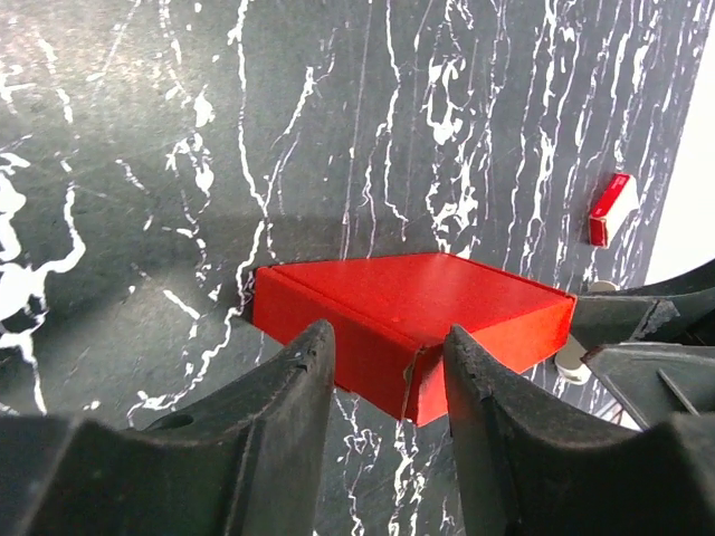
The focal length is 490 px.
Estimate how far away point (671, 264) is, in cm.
68.5
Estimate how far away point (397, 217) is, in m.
0.244
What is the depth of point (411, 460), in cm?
31.5
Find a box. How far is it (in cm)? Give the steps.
Pixel: (618, 203)
Opposite edges: (593, 244), (634, 178)
Size in pixels = sqrt((634 - 593)^2 + (244 - 178)^2) = 78 px
Real size: about 7.8 cm
Depth = focal length * real size / size in pixels = 490 * 7.8 / 78 = 49.0 cm
